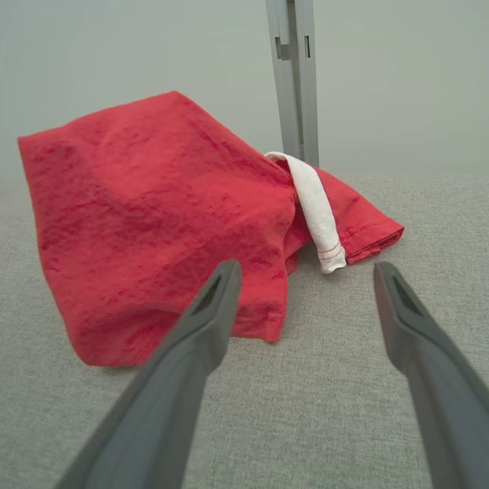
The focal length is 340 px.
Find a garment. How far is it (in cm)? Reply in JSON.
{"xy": [151, 217], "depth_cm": 17.7}
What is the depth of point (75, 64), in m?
0.706
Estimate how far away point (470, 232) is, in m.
0.285
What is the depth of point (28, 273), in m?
0.290
